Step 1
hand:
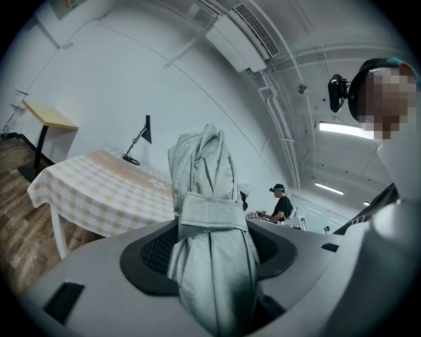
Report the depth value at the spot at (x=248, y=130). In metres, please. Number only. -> 1.74
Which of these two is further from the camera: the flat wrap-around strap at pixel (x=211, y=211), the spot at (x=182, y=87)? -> spot at (x=182, y=87)
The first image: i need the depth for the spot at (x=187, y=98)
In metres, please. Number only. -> 1.14
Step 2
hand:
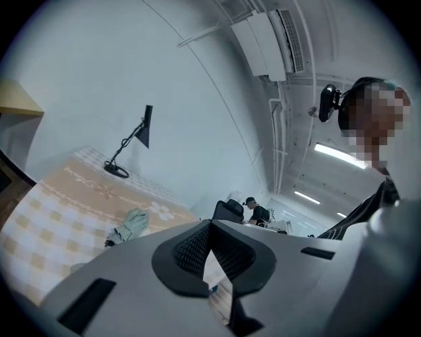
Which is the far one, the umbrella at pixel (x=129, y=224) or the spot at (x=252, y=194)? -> spot at (x=252, y=194)
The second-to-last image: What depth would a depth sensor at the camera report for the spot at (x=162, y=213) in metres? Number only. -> 0.45
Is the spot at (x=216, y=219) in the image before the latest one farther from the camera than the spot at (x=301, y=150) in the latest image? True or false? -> False
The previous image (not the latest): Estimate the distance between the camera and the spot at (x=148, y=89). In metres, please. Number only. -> 0.89
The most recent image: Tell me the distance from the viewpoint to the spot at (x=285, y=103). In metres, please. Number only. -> 1.18
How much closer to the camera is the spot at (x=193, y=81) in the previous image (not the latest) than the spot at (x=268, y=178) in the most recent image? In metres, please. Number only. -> 2.11
